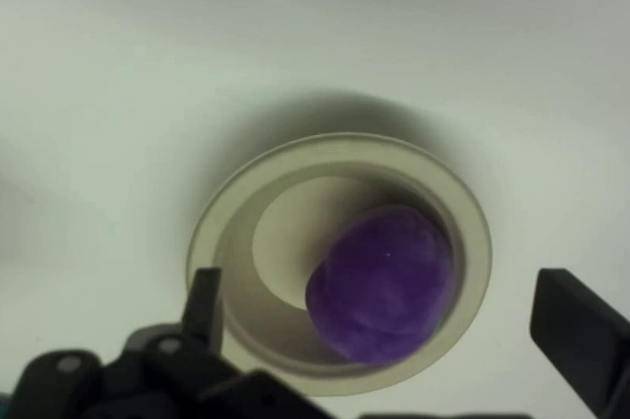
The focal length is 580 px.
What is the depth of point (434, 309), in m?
0.283
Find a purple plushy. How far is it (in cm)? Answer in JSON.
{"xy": [379, 290], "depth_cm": 27.6}
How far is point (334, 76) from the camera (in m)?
0.292
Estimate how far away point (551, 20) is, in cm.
28.1
